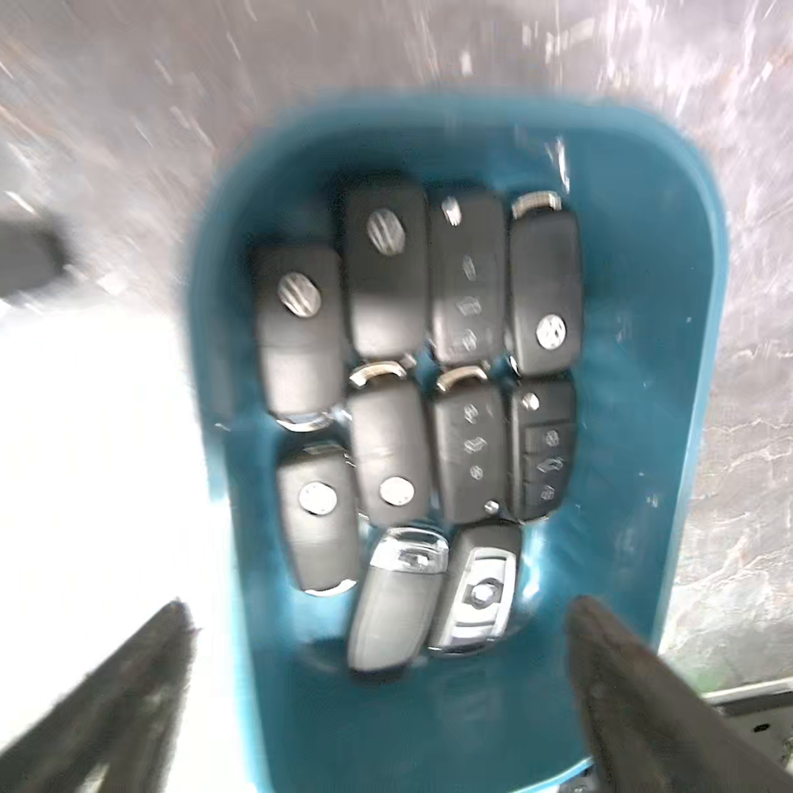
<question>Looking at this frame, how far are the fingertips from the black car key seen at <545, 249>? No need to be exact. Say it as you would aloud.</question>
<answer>Fourteen centimetres.</answer>
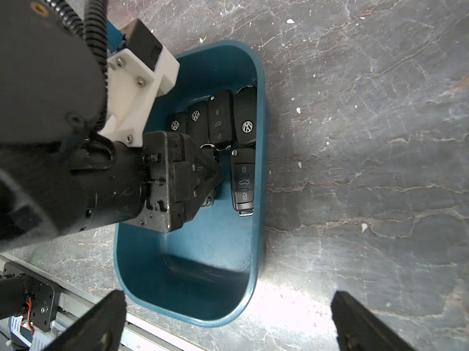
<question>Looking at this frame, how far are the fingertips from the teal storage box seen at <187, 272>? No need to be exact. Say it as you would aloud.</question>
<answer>Eighteen centimetres.</answer>
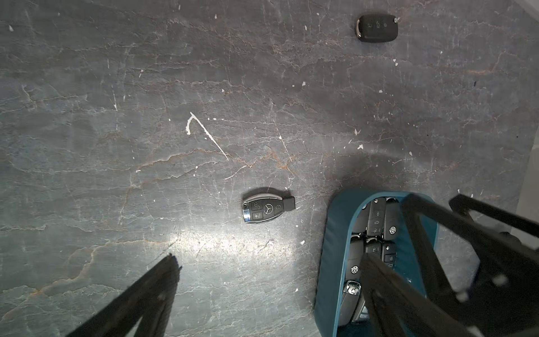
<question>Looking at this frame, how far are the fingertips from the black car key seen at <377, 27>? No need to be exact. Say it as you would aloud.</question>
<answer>Thirty-three centimetres.</answer>
